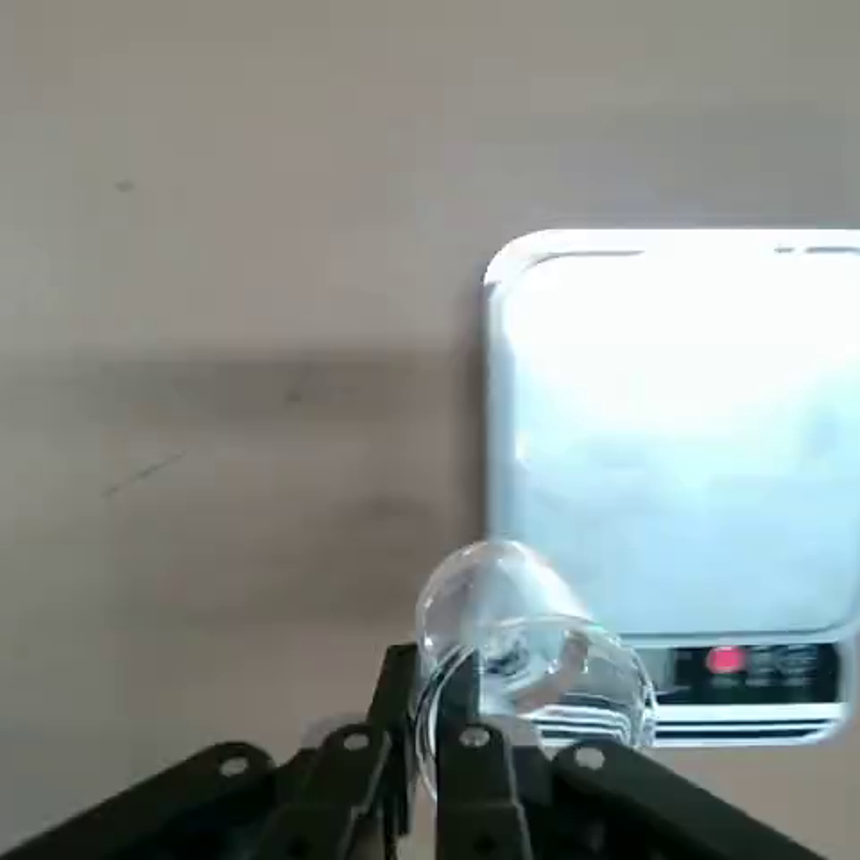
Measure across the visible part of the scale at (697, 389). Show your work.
Actual size: about 20.4 cm
Edges: (696, 230), (696, 744)
Apparent size = 744 - 230 = 514 px
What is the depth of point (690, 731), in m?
0.28
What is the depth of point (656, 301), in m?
0.24
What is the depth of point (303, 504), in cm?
28.3
